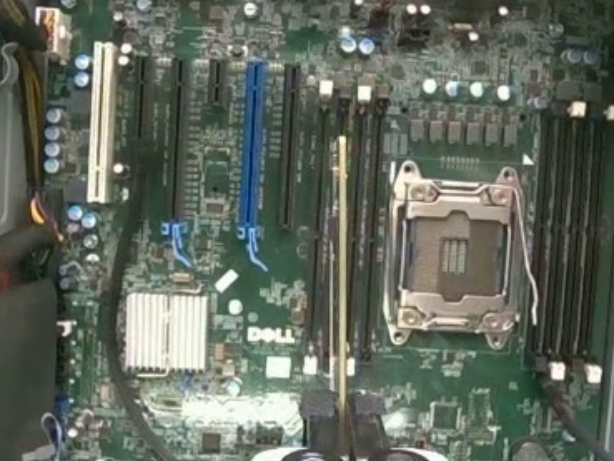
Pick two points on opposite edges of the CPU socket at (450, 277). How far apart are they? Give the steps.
Actual size ≈ 8.4 cm
Edges: (448, 331), (456, 181)
Apparent size = sqrt((456 - 448)^2 + (331 - 181)^2) = 150 px
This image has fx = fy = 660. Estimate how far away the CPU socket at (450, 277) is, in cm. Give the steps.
Distance = focal length * actual size / apparent size = 660 * 8.4 / 150 = 37.0 cm
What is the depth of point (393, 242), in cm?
36.6
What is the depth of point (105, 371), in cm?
36.9
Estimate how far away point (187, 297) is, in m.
0.365
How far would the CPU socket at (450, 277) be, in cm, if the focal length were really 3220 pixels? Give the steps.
Distance = focal length * actual size / apparent size = 3220 * 8.4 / 150 = 180.3 cm
